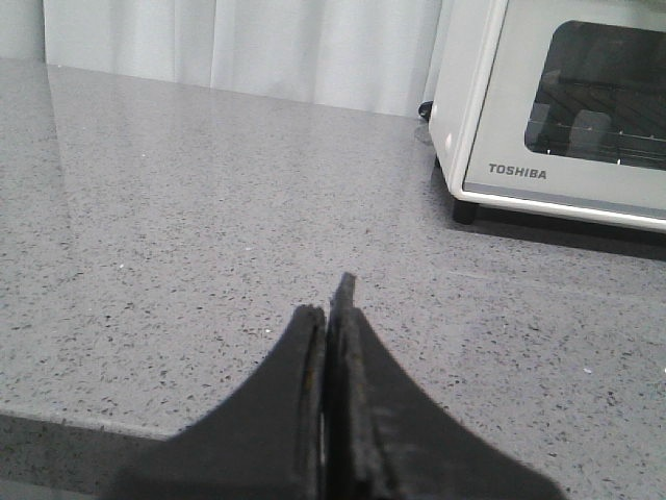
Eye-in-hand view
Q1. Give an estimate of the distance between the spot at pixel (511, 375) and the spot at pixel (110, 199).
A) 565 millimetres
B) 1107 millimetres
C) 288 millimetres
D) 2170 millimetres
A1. C)

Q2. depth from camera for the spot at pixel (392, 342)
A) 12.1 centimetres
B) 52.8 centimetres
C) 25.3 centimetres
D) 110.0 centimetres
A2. C)

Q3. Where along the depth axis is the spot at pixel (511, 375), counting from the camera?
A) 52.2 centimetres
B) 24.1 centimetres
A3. B)

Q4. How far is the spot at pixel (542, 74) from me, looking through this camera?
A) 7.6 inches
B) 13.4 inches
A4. B)

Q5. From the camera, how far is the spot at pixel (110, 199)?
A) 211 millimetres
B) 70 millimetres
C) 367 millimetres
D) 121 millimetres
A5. C)

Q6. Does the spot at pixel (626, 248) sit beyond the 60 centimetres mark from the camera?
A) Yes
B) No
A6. B)

